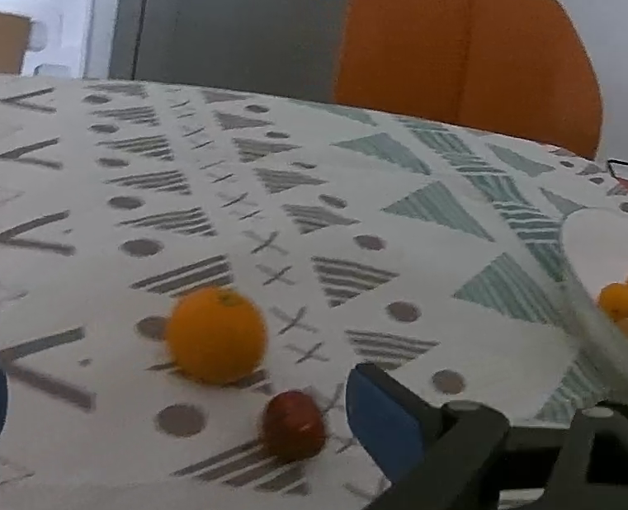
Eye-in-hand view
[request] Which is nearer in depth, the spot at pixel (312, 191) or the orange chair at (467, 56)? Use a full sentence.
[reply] Of the spot at pixel (312, 191) and the orange chair at (467, 56), the shallower in depth is the spot at pixel (312, 191).
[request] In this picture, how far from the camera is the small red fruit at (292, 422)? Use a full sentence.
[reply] The range from the camera to the small red fruit at (292, 422) is 0.207 m.
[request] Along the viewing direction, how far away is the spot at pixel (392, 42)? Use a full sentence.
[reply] The spot at pixel (392, 42) appears at a camera distance of 0.735 m.
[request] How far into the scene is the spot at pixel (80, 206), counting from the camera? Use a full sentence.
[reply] The spot at pixel (80, 206) lies at roughly 0.299 m from the camera.
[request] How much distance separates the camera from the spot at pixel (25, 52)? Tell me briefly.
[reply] The spot at pixel (25, 52) sits 1.439 m from the camera.
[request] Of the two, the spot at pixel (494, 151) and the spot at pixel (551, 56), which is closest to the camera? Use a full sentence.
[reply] When the spot at pixel (494, 151) and the spot at pixel (551, 56) are compared by distance to the camera, the closer is the spot at pixel (494, 151).
